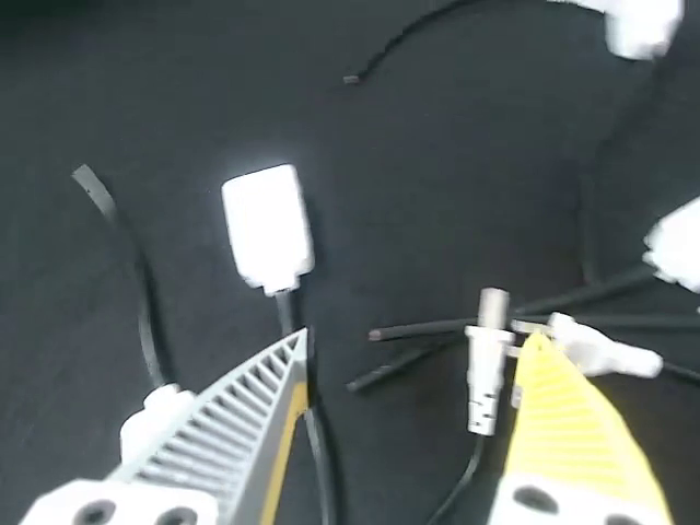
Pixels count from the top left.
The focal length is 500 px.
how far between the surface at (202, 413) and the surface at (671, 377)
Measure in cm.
Around 17.8 cm.
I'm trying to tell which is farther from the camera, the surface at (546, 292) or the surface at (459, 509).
That's the surface at (546, 292).
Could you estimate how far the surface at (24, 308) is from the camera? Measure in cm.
About 22.6 cm.
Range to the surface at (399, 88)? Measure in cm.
The camera is 26.1 cm from the surface at (399, 88).
